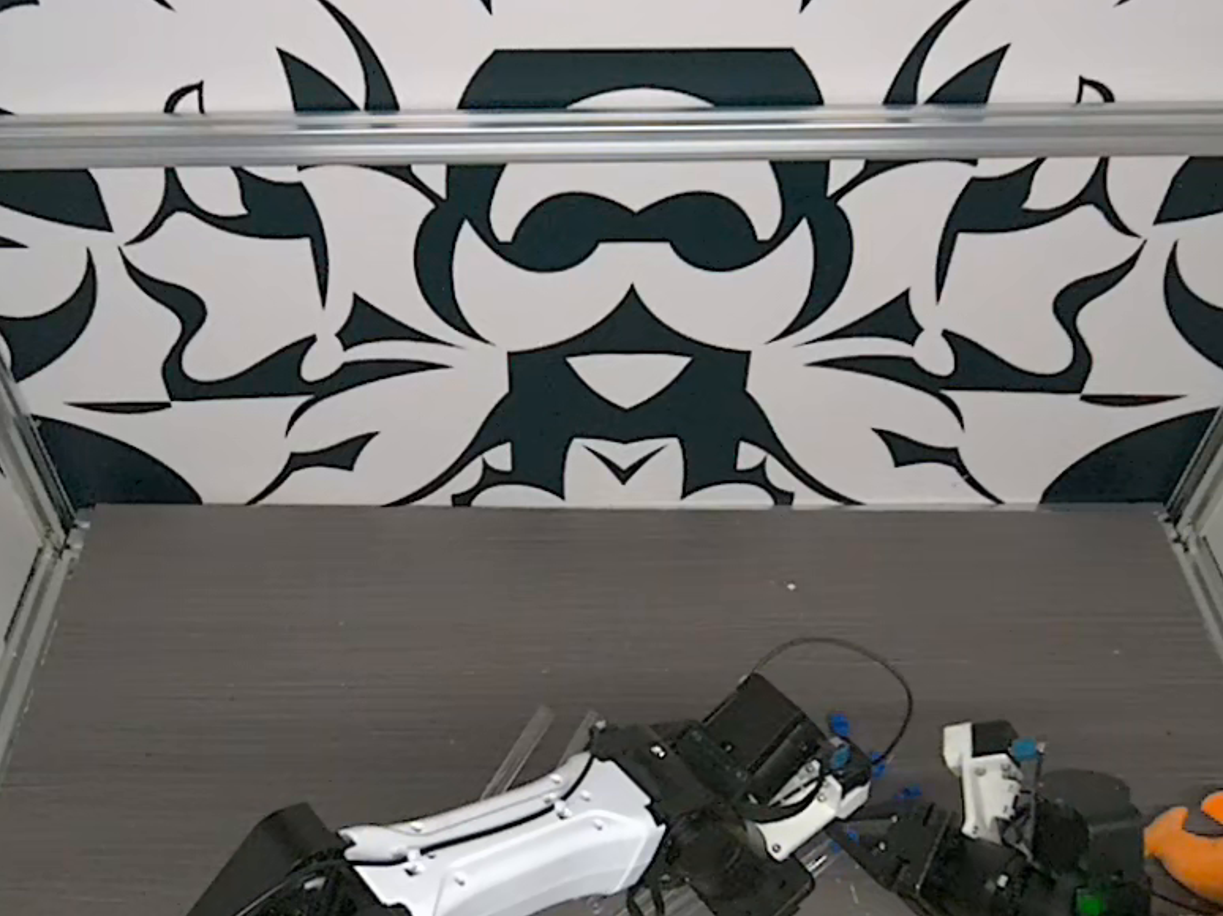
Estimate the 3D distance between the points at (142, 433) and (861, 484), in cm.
75.0
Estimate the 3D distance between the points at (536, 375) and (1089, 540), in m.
0.601
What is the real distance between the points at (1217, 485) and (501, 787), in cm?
80.8
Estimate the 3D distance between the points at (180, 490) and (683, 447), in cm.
53.3
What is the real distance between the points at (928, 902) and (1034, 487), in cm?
63.7
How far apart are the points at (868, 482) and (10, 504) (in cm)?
89.8
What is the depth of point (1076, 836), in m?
0.730
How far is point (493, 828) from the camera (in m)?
0.568
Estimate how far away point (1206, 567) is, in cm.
127.5
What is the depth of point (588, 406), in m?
1.193
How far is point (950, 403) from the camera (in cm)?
120.5
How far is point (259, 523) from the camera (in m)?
1.264
